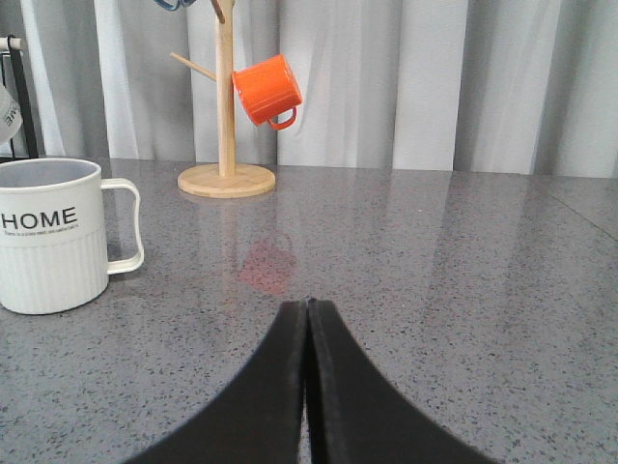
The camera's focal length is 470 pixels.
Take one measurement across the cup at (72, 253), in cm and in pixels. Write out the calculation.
Real size ~ 11.8 cm
Edges: (72, 159), (72, 308)
Apparent size = 308 - 159 = 149 px
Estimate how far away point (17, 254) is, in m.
0.325
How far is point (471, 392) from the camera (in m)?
0.287
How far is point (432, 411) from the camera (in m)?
0.271
